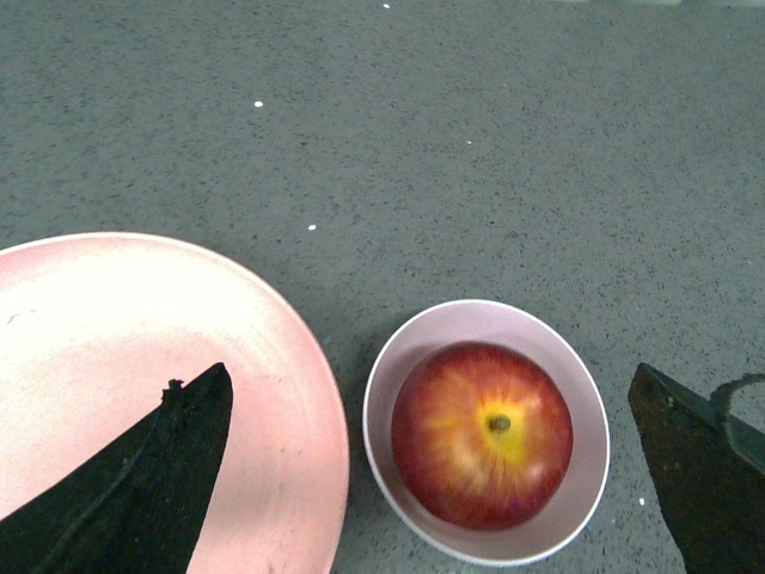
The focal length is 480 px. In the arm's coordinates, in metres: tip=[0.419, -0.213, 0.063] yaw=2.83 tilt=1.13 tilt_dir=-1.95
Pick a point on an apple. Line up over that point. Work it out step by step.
Apple: pixel (482, 435)
Where the gripper would land: (352, 503)
Offset right in the image ~ 0.047 m
Offset up in the image ~ 0.020 m
Image right, in the arm's axes = (cos(yaw), sin(yaw)) = (cos(2.83), sin(2.83)) = (-0.952, 0.307)
Image up, in the arm's axes = (-sin(yaw), cos(yaw)) = (-0.307, -0.952)
Move = offset right * image right + offset up * image up = 0.047 * (-0.952, 0.307) + 0.020 * (-0.307, -0.952) = (-0.051, -0.005) m
New position = tip + move = (0.419, -0.213) + (-0.051, -0.005) = (0.368, -0.218) m
Distance to move = sqrt((-0.051)**2 + (-0.005)**2) = 0.051 m
Lined up to begin with (within 0.02 m)? 0.051 >= 0.02, so no
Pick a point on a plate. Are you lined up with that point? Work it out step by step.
Plate: pixel (110, 316)
Where the gripper would land: (352, 503)
Offset right in the image ~ -0.127 m
Offset up in the image ~ 0.082 m
Image right, in the arm's axes = (cos(yaw), sin(yaw)) = (cos(2.83), sin(2.83)) = (-0.952, 0.307)
Image up, in the arm's axes = (-sin(yaw), cos(yaw)) = (-0.307, -0.952)
Move = offset right * image right + offset up * image up = -0.127 * (-0.952, 0.307) + 0.082 * (-0.307, -0.952) = (0.096, -0.117) m
New position = tip + move = (0.419, -0.213) + (0.096, -0.117) = (0.515, -0.330) m
Distance to move = sqrt(0.096**2 + (-0.117)**2) = 0.151 m
Lined up (within 0.02 m)? 0.151 >= 0.02, so no
